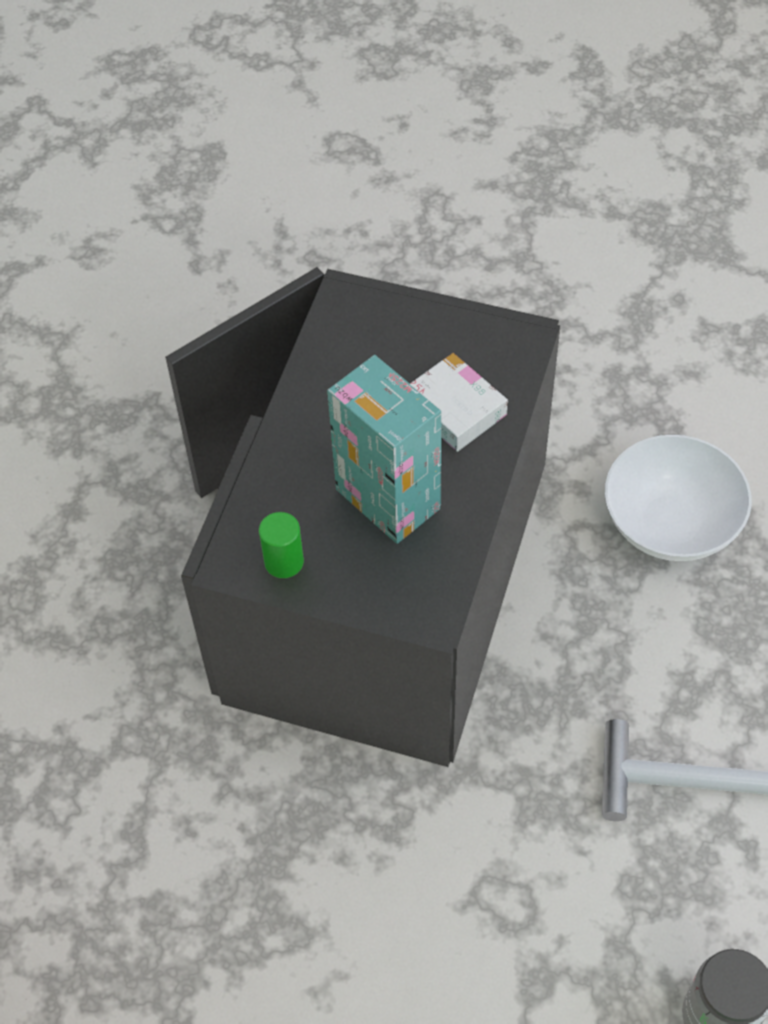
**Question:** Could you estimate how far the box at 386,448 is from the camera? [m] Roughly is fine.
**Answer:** 1.5 m

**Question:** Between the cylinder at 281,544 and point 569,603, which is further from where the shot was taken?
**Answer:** Point 569,603

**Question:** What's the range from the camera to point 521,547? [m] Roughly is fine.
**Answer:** 1.9 m

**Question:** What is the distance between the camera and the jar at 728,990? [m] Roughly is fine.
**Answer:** 1.5 m

